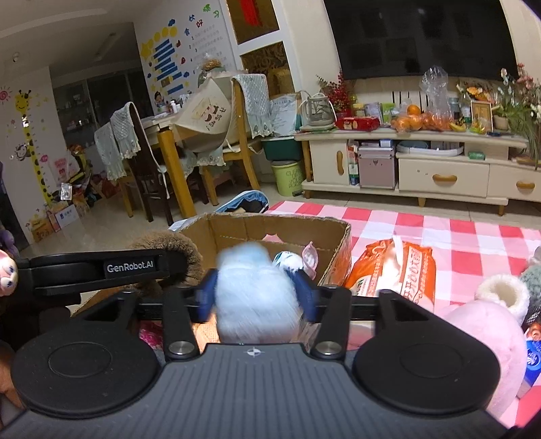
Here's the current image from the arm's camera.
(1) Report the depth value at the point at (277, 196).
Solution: 1.69 m.
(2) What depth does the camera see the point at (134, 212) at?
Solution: 2.14 m.
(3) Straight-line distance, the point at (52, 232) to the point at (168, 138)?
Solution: 2.43 m.
